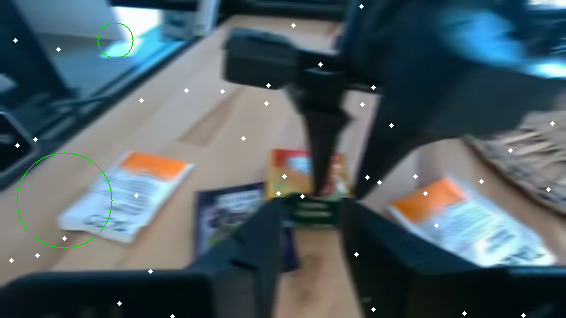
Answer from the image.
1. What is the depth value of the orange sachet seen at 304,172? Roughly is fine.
0.19m.
